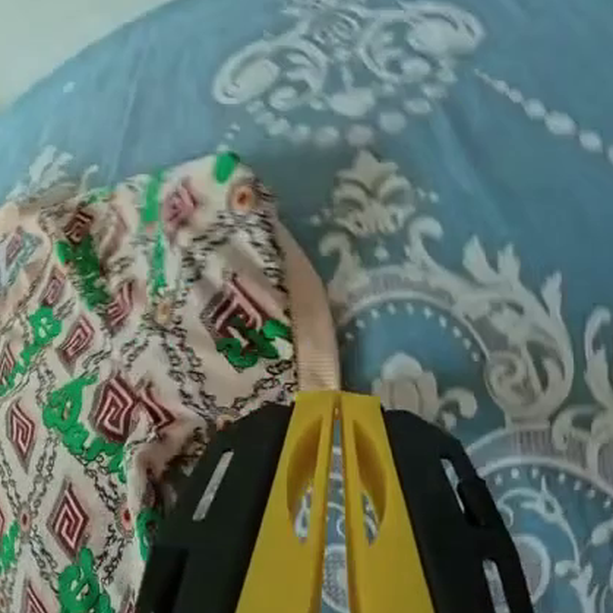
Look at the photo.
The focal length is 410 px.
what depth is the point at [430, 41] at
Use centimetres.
30
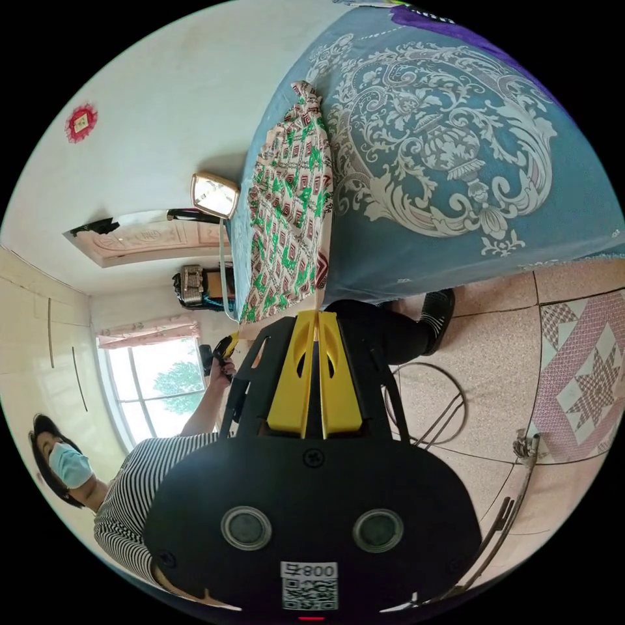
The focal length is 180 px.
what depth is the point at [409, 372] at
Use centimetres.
75
